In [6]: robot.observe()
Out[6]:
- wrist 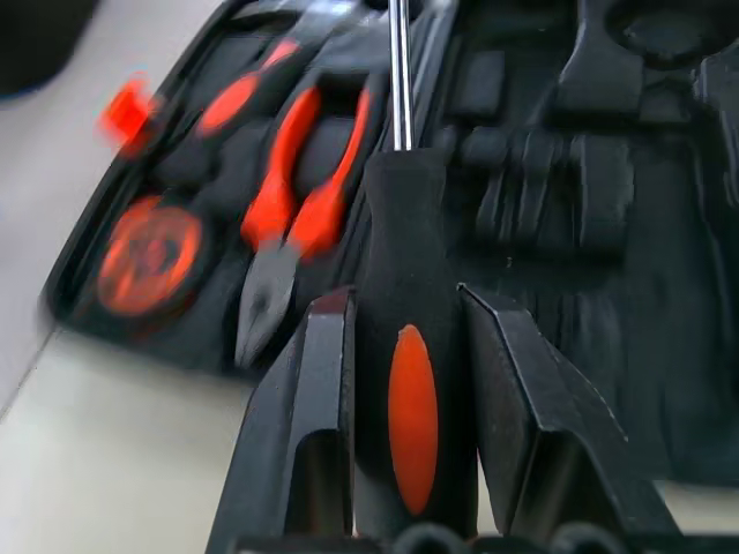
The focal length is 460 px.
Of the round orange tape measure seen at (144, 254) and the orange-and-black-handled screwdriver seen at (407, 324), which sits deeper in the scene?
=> round orange tape measure
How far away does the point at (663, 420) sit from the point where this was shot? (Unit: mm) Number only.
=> 136
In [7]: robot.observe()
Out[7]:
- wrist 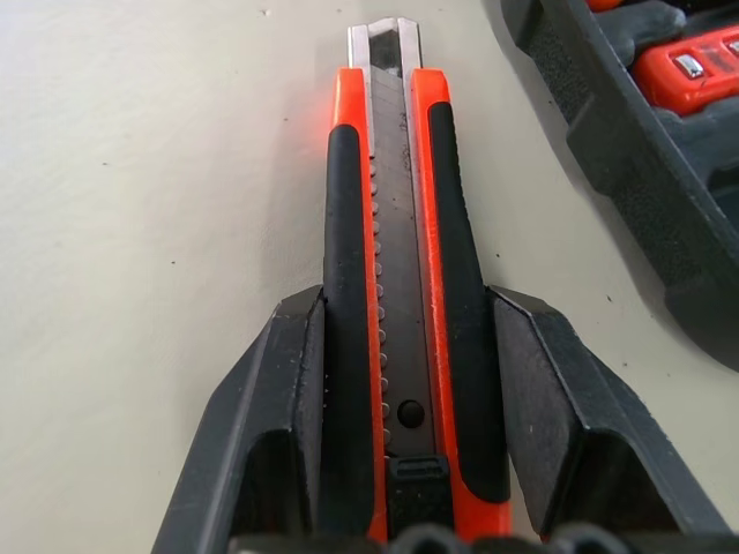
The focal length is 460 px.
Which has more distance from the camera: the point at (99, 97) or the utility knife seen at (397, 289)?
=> point at (99, 97)
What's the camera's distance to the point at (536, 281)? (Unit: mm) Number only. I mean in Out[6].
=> 167
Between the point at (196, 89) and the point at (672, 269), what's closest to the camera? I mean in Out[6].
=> point at (672, 269)
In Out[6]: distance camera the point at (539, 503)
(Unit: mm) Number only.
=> 61
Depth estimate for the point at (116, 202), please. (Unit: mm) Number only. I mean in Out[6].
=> 207
